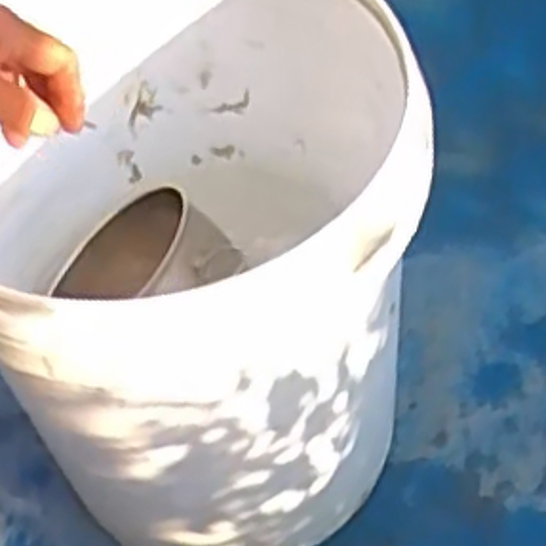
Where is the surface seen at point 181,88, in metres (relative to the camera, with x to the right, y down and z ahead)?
(-0.067, -0.136, 0.808)

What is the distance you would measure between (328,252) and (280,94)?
0.847ft

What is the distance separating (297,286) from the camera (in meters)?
0.564

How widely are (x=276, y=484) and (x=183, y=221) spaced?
7.15 inches

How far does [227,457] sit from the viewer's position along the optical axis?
68.4cm

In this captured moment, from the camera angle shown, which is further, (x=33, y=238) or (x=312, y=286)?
(x=33, y=238)

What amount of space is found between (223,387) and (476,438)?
34.8 centimetres

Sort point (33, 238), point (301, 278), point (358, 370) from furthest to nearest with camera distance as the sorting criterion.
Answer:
point (33, 238) → point (358, 370) → point (301, 278)

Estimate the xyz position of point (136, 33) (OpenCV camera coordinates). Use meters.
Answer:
(-0.096, -0.168, 0.765)

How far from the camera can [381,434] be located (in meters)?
0.843

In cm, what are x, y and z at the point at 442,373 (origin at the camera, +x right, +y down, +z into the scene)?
(14.2, 8.3, 93.3)

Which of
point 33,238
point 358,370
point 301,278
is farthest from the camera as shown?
point 33,238

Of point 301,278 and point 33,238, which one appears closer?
point 301,278

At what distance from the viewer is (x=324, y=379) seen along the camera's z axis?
0.658 m

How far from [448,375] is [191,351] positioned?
40.6 centimetres

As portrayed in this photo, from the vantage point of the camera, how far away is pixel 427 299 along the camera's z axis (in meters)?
0.964

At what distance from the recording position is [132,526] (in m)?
0.802

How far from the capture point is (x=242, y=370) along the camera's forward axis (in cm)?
60.4

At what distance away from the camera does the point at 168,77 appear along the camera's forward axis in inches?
31.35

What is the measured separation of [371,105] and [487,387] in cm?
30.5

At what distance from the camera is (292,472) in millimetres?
734

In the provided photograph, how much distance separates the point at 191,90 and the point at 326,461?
28.4 centimetres
